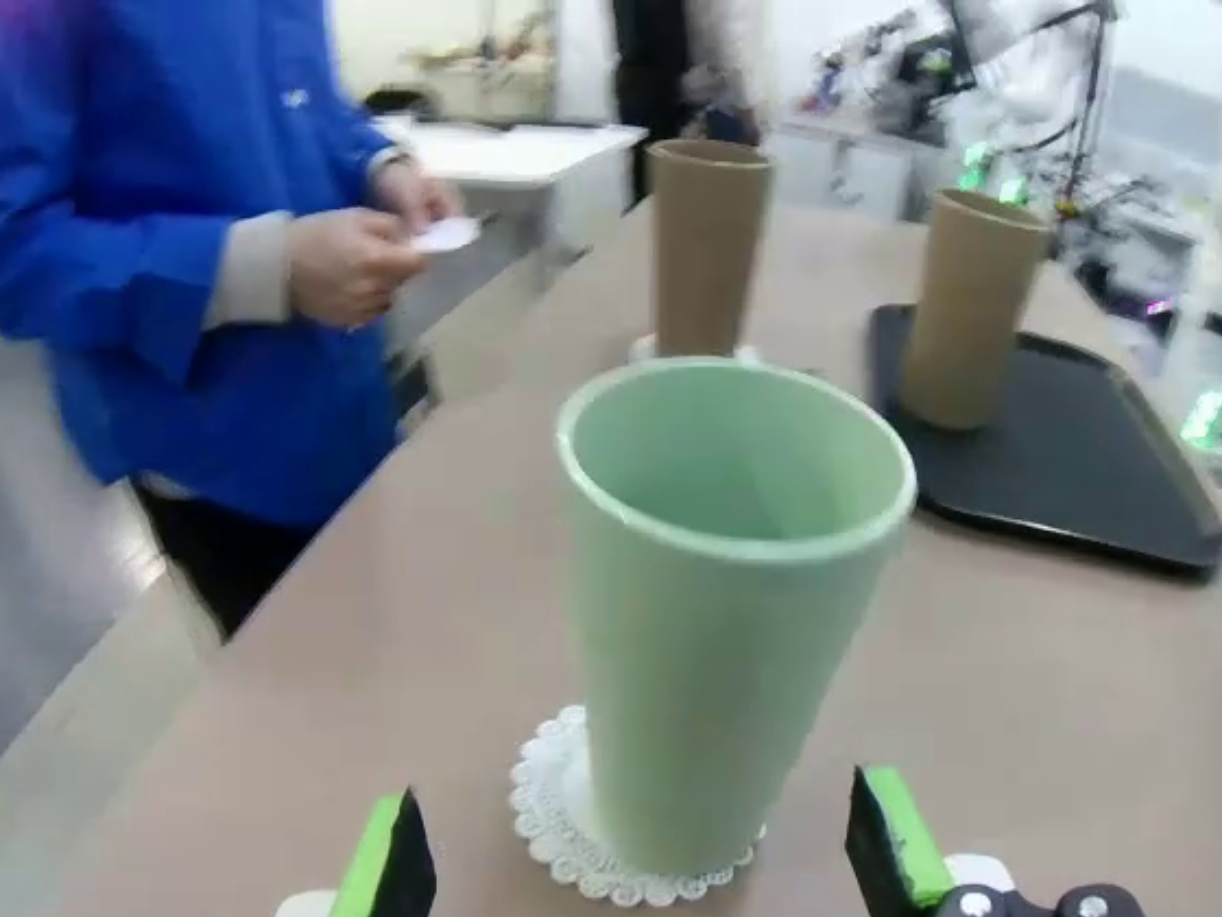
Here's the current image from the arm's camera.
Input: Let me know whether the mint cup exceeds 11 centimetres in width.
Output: no
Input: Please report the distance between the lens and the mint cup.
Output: 17.0 centimetres
